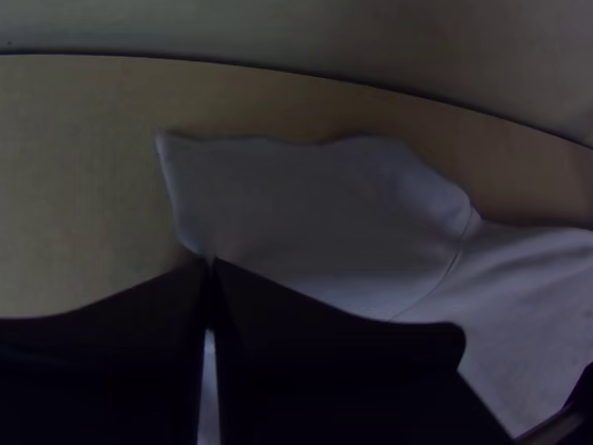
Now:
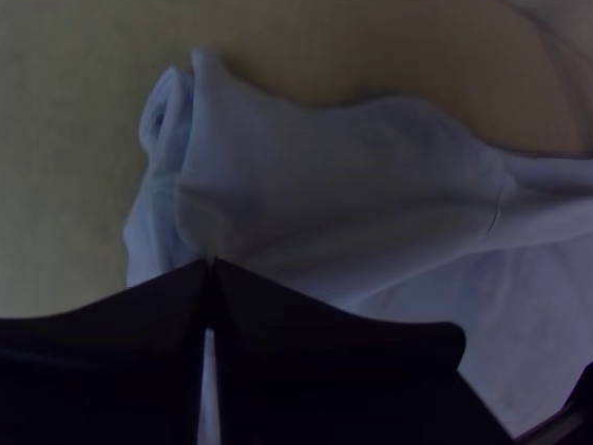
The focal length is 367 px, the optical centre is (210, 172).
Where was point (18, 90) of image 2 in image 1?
out of view
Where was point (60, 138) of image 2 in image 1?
hidden
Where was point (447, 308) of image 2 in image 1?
out of view
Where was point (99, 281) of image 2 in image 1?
out of view
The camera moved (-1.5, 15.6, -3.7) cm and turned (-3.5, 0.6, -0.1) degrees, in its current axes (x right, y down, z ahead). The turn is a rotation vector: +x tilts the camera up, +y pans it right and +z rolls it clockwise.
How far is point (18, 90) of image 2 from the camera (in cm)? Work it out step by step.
Match in image 1: out of view, so can't triangulate
Depth by eye ≈ 19.2 cm
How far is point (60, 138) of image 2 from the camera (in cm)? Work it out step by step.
Match in image 1: hidden, so can't triangulate
Depth by eye ≈ 18.7 cm
